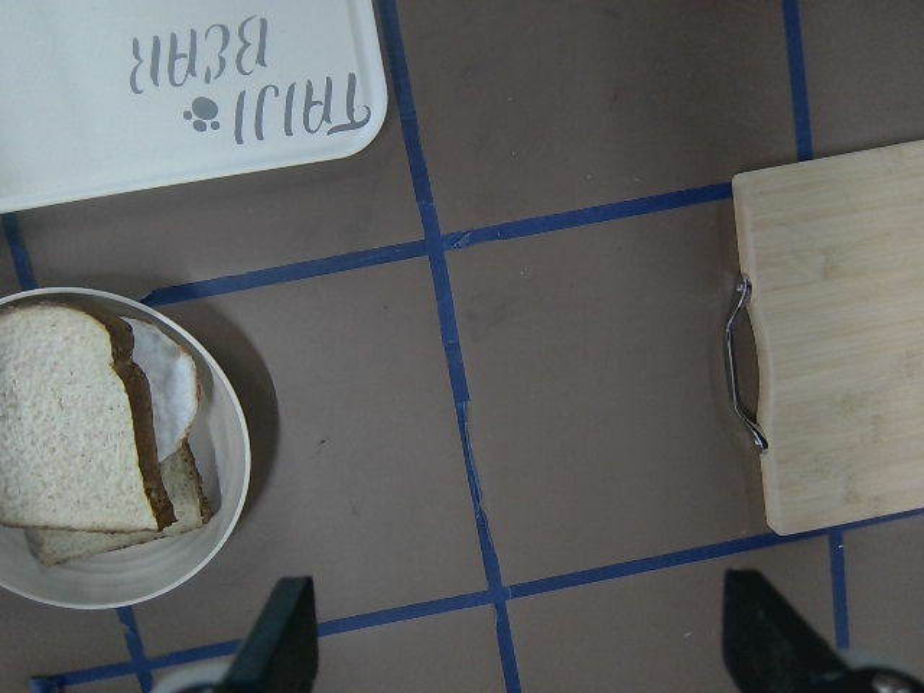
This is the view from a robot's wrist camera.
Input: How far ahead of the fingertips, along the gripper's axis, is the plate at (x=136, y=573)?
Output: I'd say 25.2 cm.
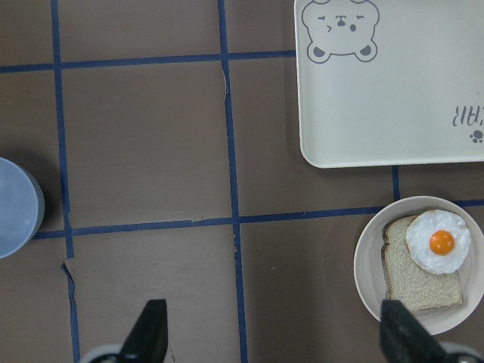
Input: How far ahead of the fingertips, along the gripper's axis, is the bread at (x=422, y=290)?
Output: I'd say 33.1 cm.
